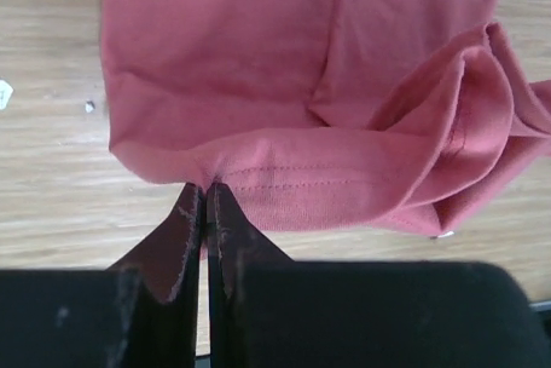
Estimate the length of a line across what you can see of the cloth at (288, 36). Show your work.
Physical size ≈ 18.9 cm
Edges: (102, 36), (505, 36)
Size in pixels = 505 - 102 = 403 px
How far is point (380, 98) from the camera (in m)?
0.299
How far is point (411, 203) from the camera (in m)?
0.166
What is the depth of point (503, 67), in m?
0.171
